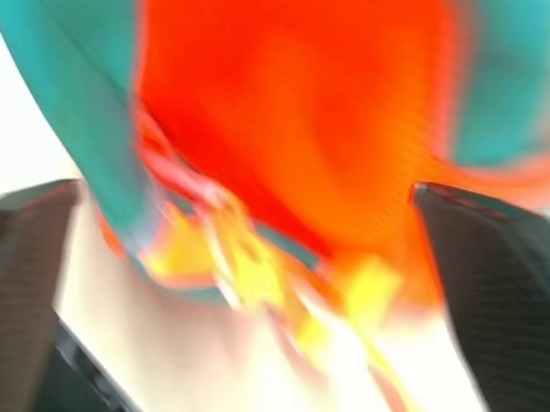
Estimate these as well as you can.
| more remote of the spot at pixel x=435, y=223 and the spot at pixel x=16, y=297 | the spot at pixel x=435, y=223 |
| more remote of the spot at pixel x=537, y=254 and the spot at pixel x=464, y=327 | the spot at pixel x=464, y=327 |
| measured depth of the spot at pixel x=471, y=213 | 8.3 cm |
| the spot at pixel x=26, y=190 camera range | 8.5 cm |
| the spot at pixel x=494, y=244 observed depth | 7.6 cm |
